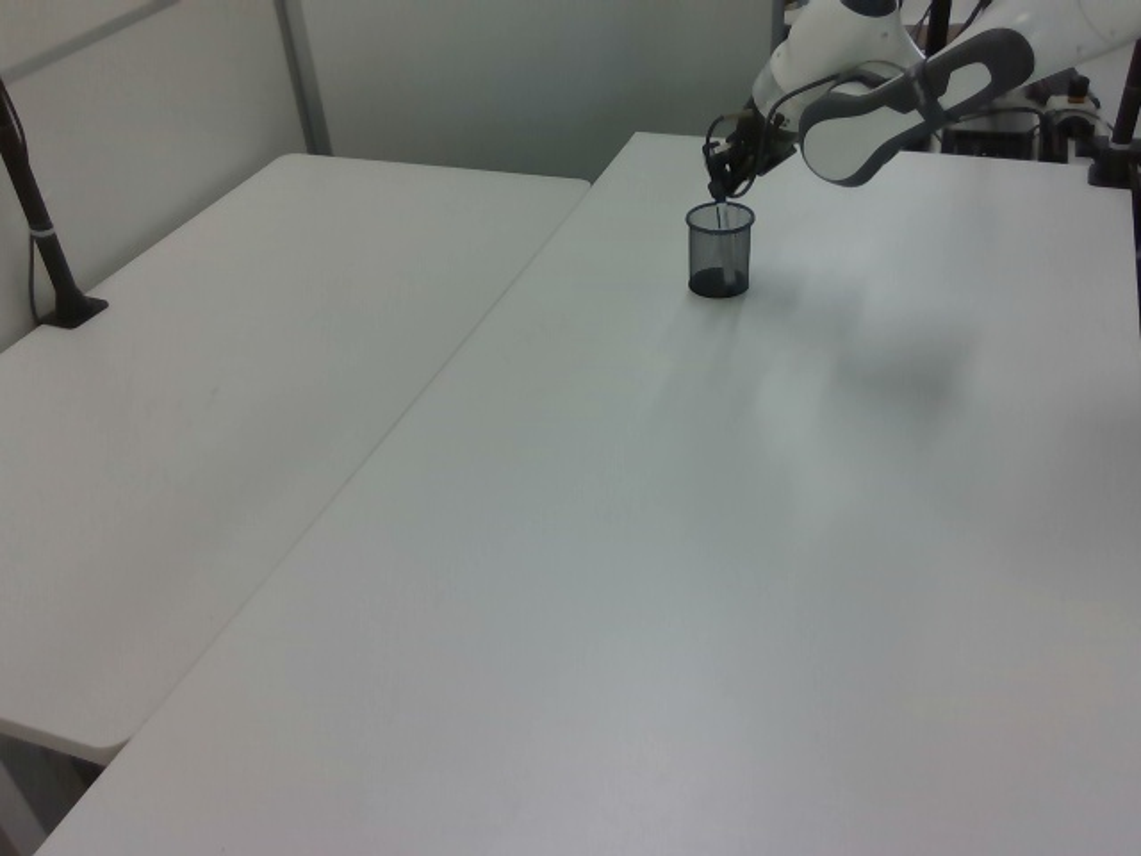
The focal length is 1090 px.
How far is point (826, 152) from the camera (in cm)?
112.2
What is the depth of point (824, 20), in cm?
113.1
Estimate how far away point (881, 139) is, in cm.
108.8
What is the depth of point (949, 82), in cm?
101.8
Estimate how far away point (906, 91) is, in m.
1.046
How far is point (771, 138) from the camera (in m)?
1.283
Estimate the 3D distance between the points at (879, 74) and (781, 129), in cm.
16.2
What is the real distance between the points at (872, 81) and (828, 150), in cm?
8.7
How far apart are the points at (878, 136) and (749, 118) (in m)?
0.234
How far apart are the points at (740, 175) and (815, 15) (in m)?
0.293
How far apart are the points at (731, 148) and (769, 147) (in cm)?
5.0
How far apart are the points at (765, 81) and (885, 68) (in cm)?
14.6
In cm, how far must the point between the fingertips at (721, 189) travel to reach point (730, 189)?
1.2
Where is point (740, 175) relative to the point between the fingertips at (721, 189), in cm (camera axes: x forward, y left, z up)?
-2.8, -2.2, 1.2
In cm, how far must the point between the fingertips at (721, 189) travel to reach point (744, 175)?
4.4
